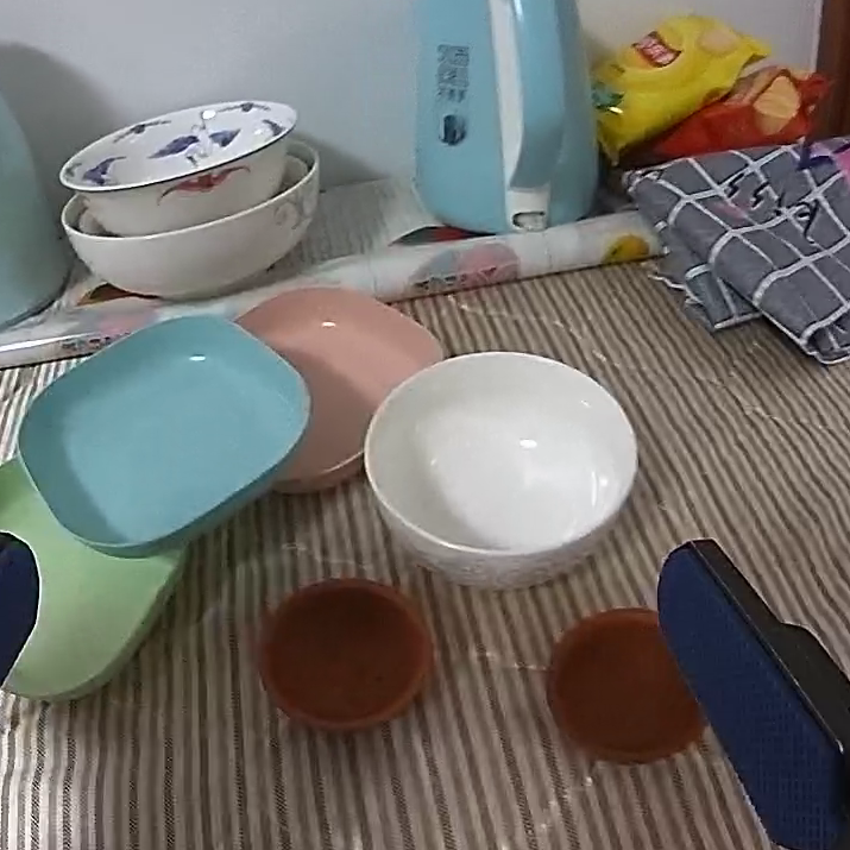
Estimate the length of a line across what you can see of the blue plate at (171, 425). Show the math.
Actual span ≈ 14.5 cm
Edges: (45, 504), (284, 361)
Span in the image = √((284 - 45)² + (504 - 361)²) = 279 px
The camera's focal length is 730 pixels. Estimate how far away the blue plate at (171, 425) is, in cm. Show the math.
Depth = focal length × actual span / span in the image = 730 × 14.5 / 279 = 37.9 cm
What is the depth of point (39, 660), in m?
0.308
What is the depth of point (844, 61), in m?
0.618
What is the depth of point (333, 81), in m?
0.606
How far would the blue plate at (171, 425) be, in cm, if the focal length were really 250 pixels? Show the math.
Depth = focal length × actual span / span in the image = 250 × 14.5 / 279 = 13.0 cm
